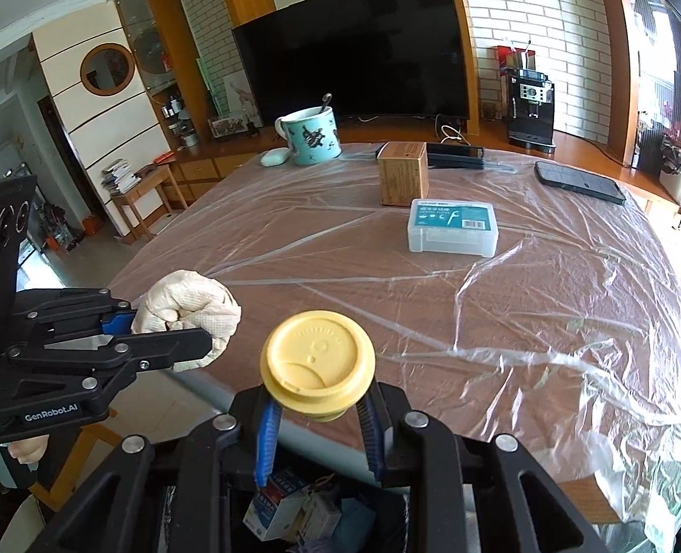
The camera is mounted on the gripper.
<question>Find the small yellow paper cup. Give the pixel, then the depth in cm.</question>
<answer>317,363, 8.9 centimetres</answer>
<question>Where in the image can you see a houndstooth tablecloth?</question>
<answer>This image doesn't seem to have a houndstooth tablecloth in it.</answer>
